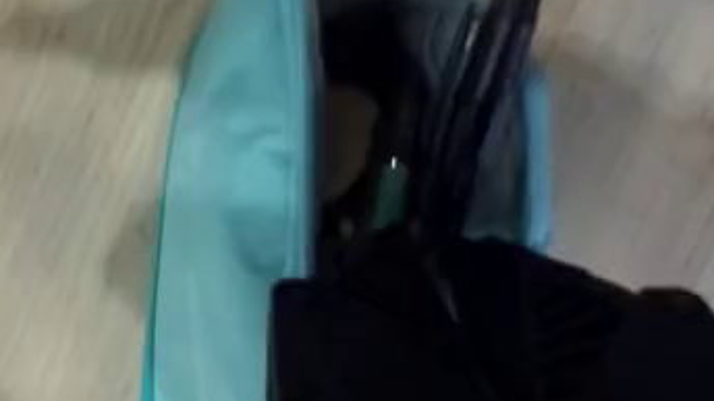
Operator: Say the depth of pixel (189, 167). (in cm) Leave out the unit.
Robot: 22.2
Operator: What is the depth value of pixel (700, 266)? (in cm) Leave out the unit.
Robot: 31.2
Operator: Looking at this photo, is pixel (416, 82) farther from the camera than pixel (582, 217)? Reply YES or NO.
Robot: NO
